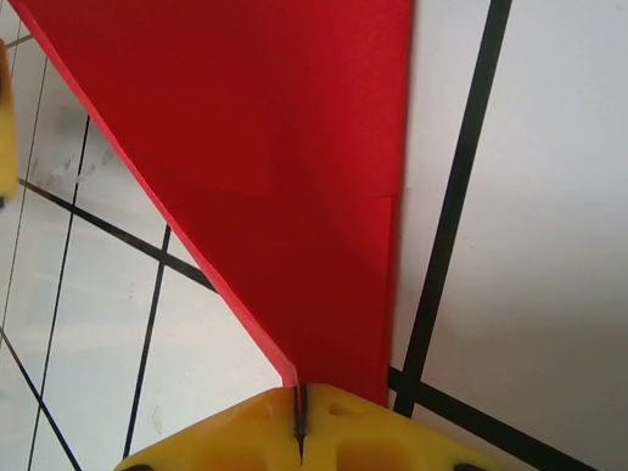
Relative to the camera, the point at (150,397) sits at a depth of 6 in.
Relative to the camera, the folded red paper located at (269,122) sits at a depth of 4 in.
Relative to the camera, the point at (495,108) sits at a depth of 3 in.
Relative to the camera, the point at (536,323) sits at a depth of 3 in.
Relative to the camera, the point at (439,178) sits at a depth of 3 in.
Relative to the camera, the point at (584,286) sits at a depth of 3 in.
